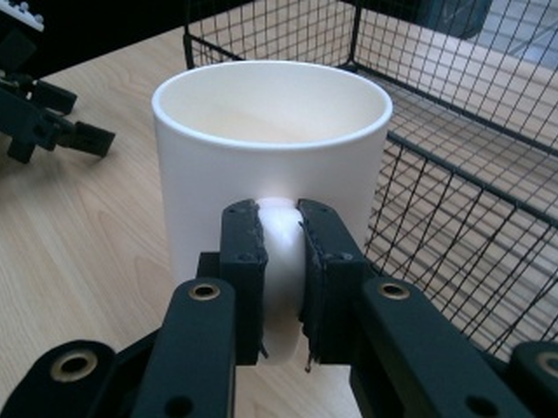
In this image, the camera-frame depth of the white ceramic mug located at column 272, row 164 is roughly 9 centimetres.
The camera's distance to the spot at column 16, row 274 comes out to 25 centimetres.
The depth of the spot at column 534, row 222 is 28 centimetres.
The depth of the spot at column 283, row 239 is 8 centimetres.
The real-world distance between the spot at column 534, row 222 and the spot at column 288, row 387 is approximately 21 centimetres.
